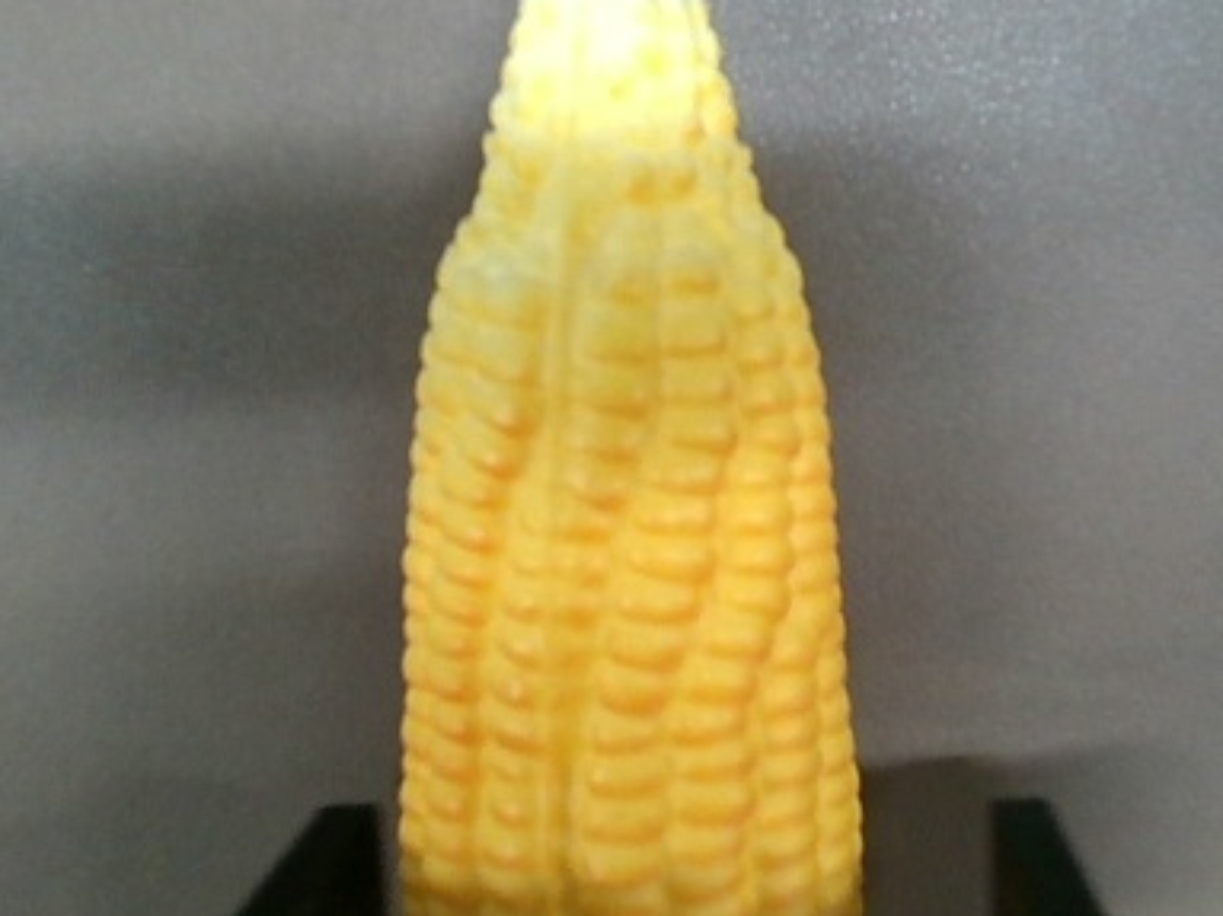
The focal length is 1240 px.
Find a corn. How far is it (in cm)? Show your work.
Location: (630, 815)
Opposite edges: (410, 526), (831, 526)
Size in pixels = 831 - 410 = 421 px
True size ≈ 4.2 cm
Distance from the camera = focal length * true size / size in pixels = 1240 * 4.2 / 421 = 12.4 cm
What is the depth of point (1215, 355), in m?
0.146
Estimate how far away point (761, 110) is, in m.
0.137
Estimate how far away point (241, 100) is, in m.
0.134
